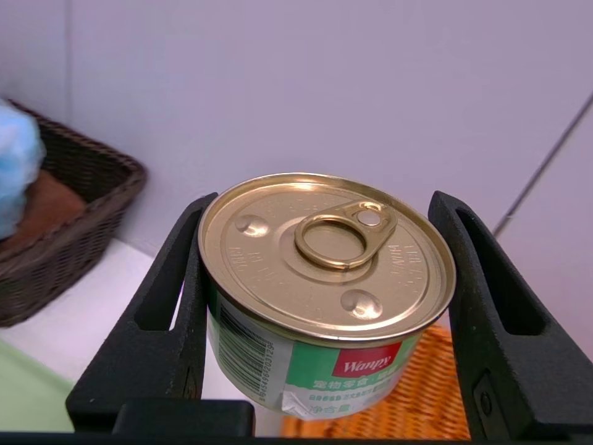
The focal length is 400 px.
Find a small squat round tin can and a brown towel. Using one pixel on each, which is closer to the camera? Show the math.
Small squat round tin can: at (329, 263), depth ≈ 9.1 cm
Brown towel: at (54, 204), depth ≈ 34.2 cm
Compare the depths: 9.1 < 34.2
Closer to the camera: small squat round tin can
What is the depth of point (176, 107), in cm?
35.4
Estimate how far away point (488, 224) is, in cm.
30.3
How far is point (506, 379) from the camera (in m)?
0.07
